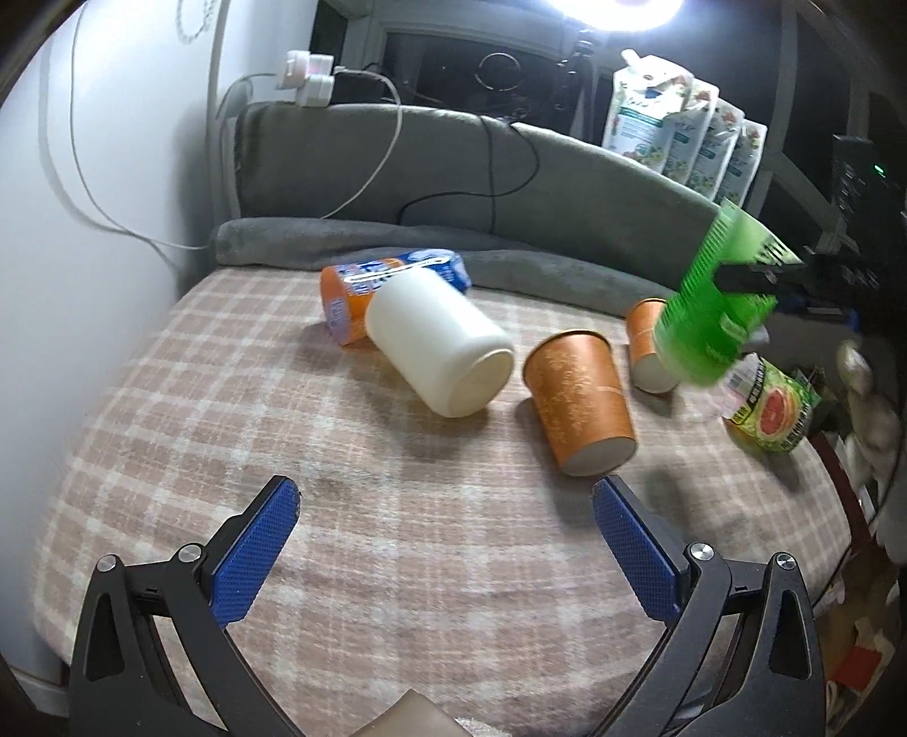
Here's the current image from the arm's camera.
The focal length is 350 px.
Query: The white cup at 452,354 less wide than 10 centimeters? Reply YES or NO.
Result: YES
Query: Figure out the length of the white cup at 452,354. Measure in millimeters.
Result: 111 millimeters
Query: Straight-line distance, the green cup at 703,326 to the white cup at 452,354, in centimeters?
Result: 15.9 centimeters
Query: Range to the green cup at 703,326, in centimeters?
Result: 17.1 centimeters
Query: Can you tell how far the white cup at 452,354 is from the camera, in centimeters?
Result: 20.4 centimeters
